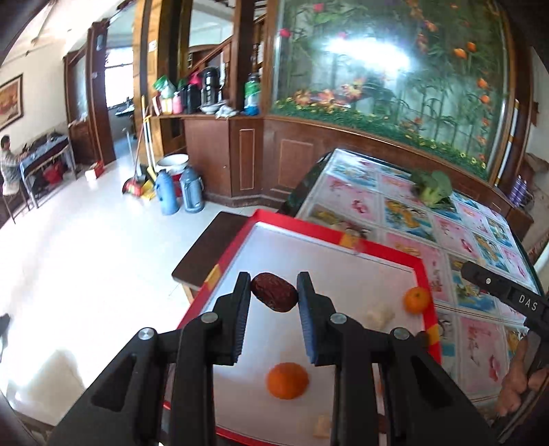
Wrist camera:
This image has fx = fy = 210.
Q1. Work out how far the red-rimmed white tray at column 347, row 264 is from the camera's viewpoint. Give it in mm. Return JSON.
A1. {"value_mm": 265}

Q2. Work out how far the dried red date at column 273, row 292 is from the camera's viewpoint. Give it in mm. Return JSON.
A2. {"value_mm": 110}

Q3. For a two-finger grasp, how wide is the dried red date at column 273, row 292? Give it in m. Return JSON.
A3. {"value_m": 0.018}

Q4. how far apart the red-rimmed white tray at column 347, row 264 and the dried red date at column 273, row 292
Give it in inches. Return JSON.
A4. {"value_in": 7.2}

